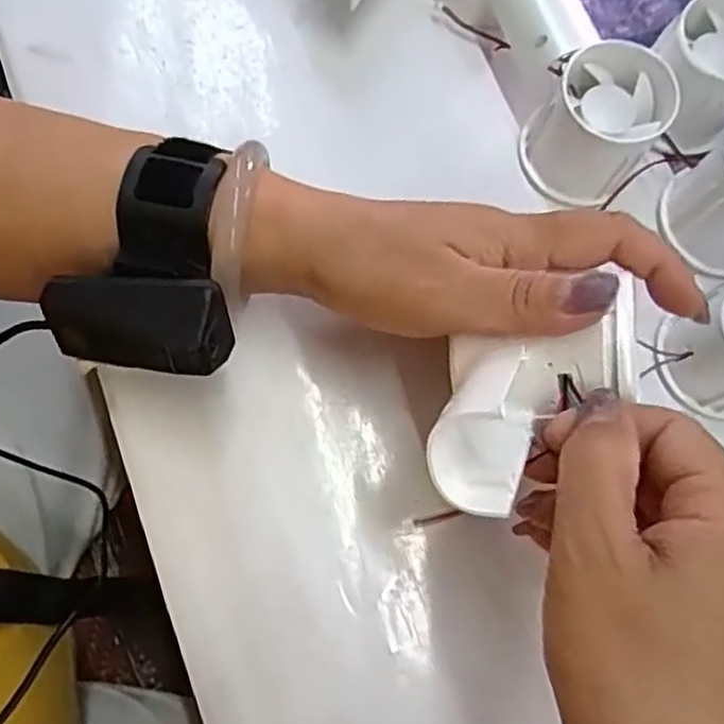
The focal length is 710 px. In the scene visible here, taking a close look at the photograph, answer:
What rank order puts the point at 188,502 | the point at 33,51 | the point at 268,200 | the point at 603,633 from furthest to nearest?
the point at 33,51
the point at 188,502
the point at 268,200
the point at 603,633

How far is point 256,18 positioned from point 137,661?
1.443ft

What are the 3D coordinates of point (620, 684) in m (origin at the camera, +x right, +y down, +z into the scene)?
(0.064, 0.081, 0.179)

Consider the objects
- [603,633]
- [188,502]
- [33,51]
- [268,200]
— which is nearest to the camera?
[603,633]

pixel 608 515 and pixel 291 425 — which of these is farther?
pixel 291 425

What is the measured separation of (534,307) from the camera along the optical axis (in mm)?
232

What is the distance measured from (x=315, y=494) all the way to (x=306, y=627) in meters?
0.054

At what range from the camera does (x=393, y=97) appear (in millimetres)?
360

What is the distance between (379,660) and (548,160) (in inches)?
9.31

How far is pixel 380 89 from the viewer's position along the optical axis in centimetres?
36.1

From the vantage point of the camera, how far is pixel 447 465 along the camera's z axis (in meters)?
0.210

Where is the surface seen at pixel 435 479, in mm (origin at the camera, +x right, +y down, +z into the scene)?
(22, 35, 209)

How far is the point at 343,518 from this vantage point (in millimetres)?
300

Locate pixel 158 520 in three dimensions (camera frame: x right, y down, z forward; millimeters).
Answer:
(-87, 68, 298)

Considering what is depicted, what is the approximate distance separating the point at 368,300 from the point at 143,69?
0.643ft

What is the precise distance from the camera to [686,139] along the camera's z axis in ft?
1.152

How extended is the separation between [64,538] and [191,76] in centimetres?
31.4

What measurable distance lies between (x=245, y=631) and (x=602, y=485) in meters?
0.164

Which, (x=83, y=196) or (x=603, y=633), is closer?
(x=603, y=633)

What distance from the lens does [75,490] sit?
483 millimetres

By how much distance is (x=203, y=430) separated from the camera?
0.299 m

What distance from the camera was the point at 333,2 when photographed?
1.219 feet
